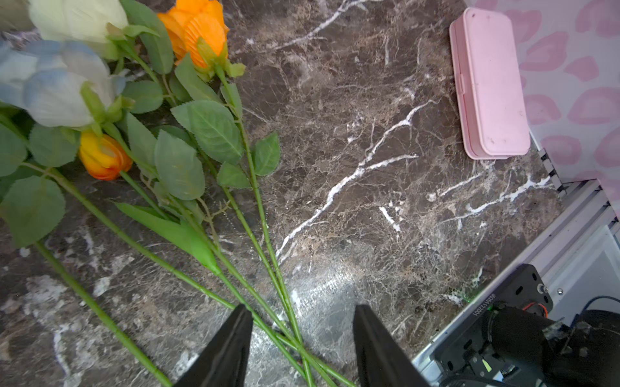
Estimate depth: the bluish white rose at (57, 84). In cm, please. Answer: 15.7 cm, roughly.
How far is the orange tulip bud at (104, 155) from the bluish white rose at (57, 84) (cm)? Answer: Just about 5.4 cm.
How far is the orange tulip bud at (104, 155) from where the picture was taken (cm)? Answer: Around 18.9 cm.
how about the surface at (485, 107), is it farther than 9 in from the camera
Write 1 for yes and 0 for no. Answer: 1
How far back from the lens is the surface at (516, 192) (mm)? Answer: Maybe 337 mm.
